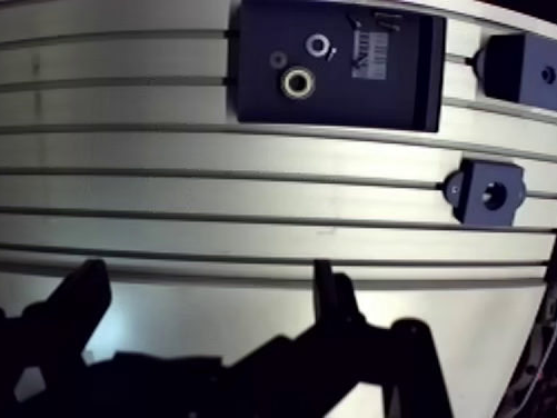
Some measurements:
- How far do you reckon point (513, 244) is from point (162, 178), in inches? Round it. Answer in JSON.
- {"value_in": 18}
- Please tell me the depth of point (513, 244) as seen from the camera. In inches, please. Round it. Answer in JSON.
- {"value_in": 20}
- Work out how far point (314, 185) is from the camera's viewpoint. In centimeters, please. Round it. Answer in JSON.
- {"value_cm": 47}
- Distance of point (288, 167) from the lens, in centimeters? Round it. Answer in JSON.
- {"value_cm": 46}
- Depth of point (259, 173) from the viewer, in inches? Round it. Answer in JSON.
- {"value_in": 18}
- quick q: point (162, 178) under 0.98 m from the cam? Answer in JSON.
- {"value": true}
